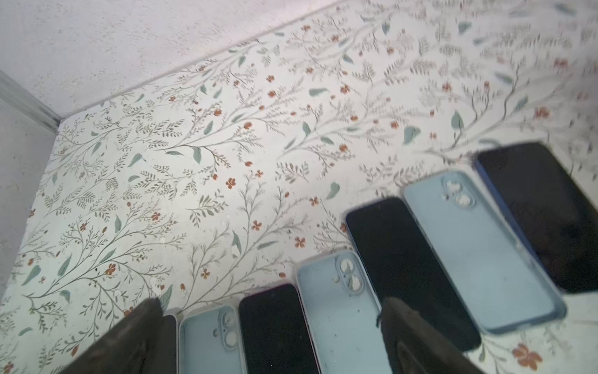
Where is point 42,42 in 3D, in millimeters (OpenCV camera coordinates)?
(-520, -275, 407)

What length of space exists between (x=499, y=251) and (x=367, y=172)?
0.15 m

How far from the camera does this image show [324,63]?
434 millimetres

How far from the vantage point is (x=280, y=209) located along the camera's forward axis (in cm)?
32.1

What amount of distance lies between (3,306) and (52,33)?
1.545ft

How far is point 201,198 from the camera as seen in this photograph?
346 millimetres

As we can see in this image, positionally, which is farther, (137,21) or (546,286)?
(137,21)

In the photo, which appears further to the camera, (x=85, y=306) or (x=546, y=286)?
(x=85, y=306)

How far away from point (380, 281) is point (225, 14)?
56.2cm

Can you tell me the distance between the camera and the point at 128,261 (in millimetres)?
318

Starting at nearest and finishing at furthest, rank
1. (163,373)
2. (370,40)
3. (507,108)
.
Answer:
(163,373)
(507,108)
(370,40)

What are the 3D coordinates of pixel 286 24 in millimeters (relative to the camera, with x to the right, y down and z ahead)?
(-29, -336, 508)

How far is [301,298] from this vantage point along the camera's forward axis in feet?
0.87

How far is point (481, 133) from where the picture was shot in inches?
12.99

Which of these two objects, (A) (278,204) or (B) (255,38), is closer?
(A) (278,204)

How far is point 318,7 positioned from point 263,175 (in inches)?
15.88

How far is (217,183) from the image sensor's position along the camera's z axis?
35.5 centimetres

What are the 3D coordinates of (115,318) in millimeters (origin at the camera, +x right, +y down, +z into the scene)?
(-240, 160, 286)

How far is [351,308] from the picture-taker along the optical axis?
0.856ft

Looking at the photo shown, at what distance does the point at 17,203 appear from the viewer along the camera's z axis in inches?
16.58

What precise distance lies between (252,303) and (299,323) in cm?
5.5

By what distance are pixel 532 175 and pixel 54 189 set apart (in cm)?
73.7

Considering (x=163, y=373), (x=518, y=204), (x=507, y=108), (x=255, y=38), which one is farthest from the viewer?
(x=255, y=38)
